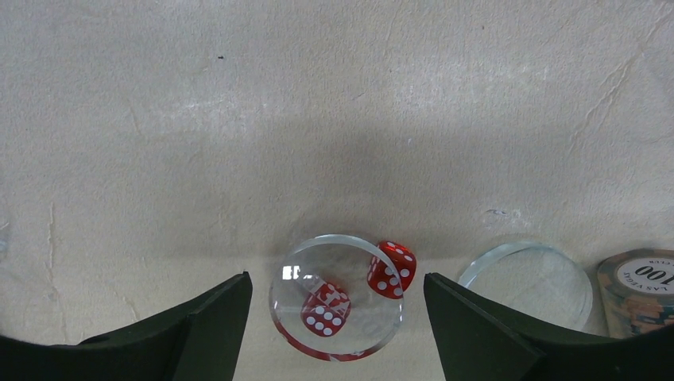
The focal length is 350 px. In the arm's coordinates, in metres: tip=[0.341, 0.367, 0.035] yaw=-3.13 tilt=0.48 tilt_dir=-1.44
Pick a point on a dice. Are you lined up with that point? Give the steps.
Dice: at (382, 281)
Where the gripper would land: (340, 260)
Gap right in the picture ≈ 0.020 m
Gap up in the picture ≈ -0.003 m
Picture right, in the arm's axes = (cos(yaw), sin(yaw)) = (cos(-3.13), sin(-3.13)) = (-1.000, -0.012)
Picture up, in the arm's axes = (-sin(yaw), cos(yaw)) = (0.012, -1.000)
Move = gap right · picture right + gap up · picture up = 0.020 · (-1.000, -0.012) + (-0.003) · (0.012, -1.000) = (-0.020, 0.003) m
Target = tip + move = (0.341, 0.367) + (-0.020, 0.003) = (0.321, 0.370) m
Length of the move = √((-0.020)² + 0.003²) = 0.02022 m
Lined up (within 0.02 m)? 0.02022 ≥ 0.02, so no
